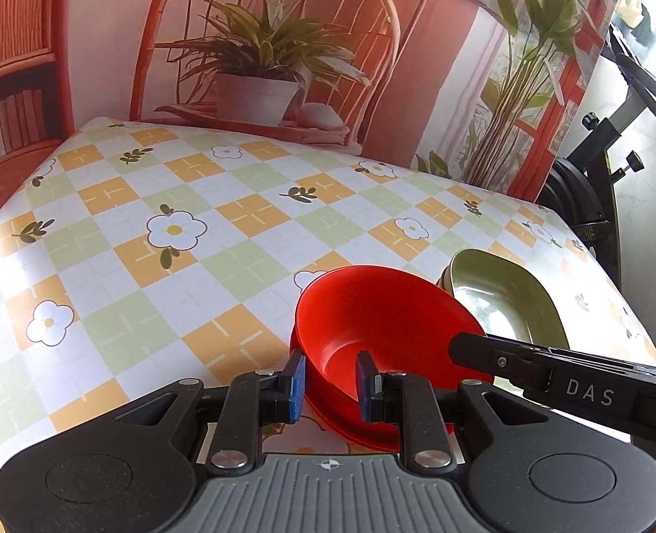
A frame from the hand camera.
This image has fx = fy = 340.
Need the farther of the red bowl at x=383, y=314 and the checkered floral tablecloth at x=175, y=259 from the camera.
That's the checkered floral tablecloth.
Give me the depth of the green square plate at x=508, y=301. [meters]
0.31 m or so.
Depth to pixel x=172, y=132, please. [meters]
I'd estimate 0.44 m.
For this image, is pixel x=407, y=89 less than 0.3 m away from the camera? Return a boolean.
False
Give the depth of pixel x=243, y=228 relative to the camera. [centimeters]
About 33 cm.
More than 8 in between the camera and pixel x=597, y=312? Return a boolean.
True
